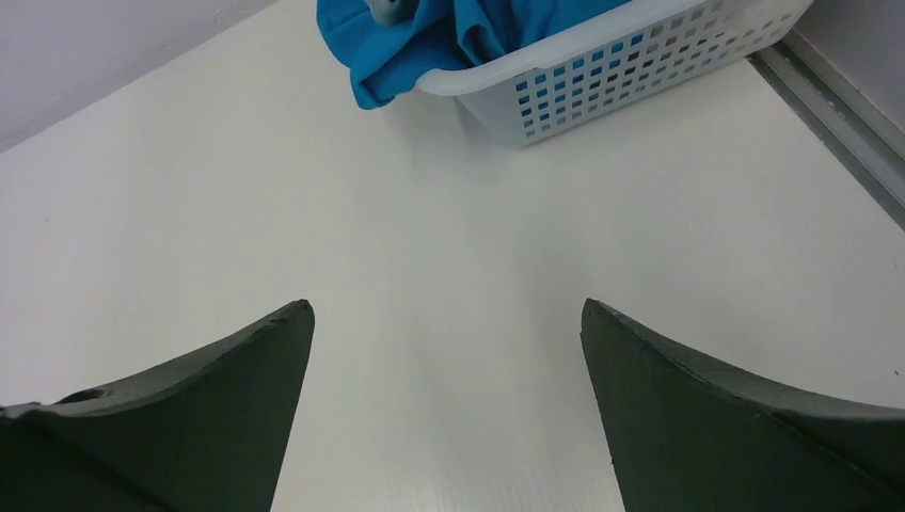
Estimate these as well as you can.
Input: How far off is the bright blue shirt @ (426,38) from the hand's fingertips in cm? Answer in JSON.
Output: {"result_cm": 14.2}
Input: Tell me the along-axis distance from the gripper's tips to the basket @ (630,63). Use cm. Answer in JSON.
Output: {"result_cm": 16.3}
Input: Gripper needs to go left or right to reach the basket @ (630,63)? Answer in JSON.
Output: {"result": "right"}
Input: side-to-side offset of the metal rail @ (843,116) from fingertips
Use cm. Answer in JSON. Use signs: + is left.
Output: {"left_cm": -22.4}
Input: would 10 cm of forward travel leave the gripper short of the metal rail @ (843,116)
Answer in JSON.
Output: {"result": true}
